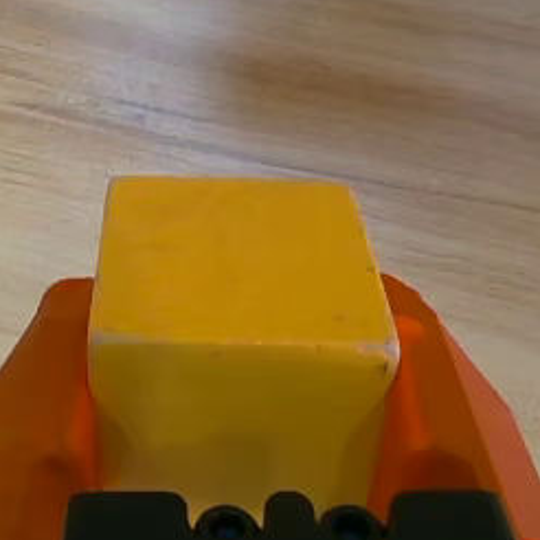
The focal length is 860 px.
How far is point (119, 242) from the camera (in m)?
0.128
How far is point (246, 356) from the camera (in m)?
0.114
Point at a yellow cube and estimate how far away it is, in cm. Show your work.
Location: (242, 332)
Opposite edges: (91, 345), (398, 345)
Size in pixels = 398 - 91 = 307 px
Physical size ≈ 4.1 cm
Distance from the camera = focal length · physical size / size in pixels = 860 · 4.1 / 307 = 11.5 cm
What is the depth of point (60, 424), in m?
0.108
